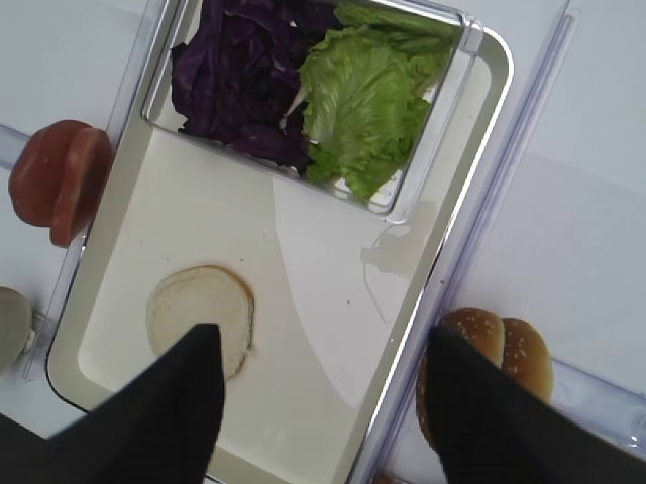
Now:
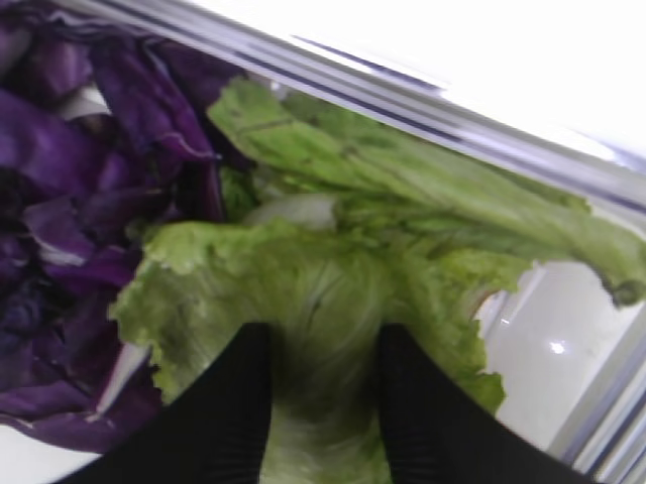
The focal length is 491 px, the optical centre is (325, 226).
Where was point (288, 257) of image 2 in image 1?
[355, 49]
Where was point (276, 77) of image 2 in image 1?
out of view
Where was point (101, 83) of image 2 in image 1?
[295, 18]
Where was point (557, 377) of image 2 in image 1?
[459, 125]
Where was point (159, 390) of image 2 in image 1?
[305, 120]
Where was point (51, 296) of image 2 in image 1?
[271, 83]
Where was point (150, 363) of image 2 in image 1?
[305, 100]
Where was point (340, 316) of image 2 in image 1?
[371, 64]
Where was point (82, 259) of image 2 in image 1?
[284, 69]
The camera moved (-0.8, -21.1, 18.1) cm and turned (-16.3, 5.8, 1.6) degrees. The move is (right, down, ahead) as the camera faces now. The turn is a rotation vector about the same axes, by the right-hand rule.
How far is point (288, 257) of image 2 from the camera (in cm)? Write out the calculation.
In image 1: (355, 49)
Lens distortion: small
Corrected for the turn = (355, 49) rotated by (16.3, -5.8, -1.6) degrees = (298, -132)
Parallax in y = -132 - 257 = -389 px
Pixels from centre = -132 - 226 = -358 px
Depth = (focal length * move down - pixels from centre * move ahead) / parallax = (491 * (-21.1) - (-358) * 18.1) / (-389) = (-10360.1 - (-6479.8)) / (-389) = -3880.3 / (-389) = 10.0 cm
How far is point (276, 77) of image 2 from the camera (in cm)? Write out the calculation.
In image 1: out of view, so can't triangulate
Depth by eye ~ 9.7 cm
